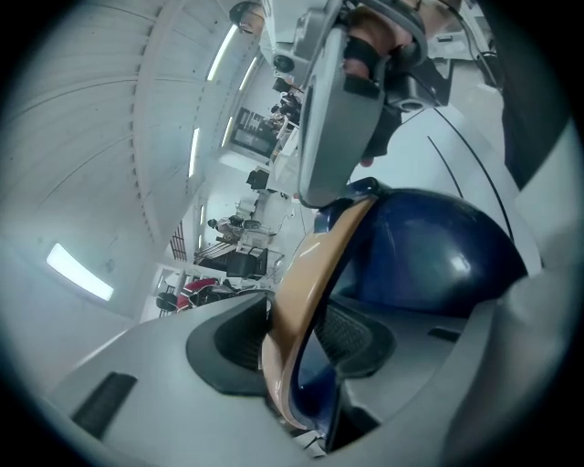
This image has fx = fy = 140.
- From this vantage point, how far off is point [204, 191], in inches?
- ~191.3 inches
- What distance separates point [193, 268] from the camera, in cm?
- ~268.9 centimeters
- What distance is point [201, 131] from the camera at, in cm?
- ~300.4 centimeters
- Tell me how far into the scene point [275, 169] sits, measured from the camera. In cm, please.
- ~151.3 centimeters
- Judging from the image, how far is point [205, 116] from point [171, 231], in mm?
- ~3280 millimeters
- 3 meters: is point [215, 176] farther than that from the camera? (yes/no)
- Yes
